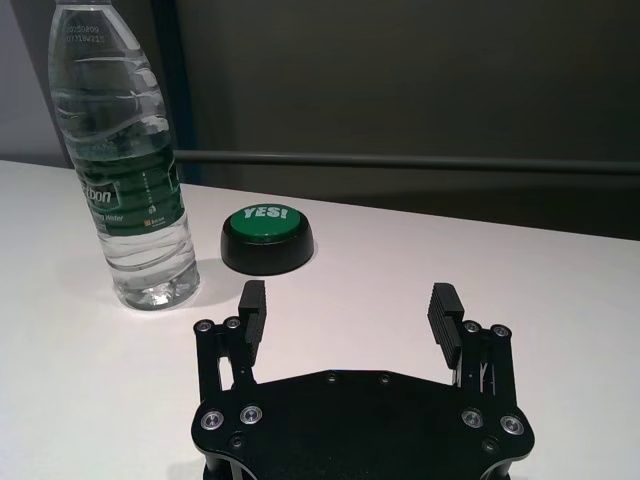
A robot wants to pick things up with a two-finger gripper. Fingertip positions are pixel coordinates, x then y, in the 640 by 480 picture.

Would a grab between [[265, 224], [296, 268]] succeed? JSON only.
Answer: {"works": true}

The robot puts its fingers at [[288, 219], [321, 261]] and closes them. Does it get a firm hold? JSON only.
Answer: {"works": false, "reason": "slips"}

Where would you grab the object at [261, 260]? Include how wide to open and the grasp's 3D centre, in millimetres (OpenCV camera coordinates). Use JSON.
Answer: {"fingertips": [[218, 246], [316, 247]], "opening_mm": 90, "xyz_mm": [-51, 2, 363]}

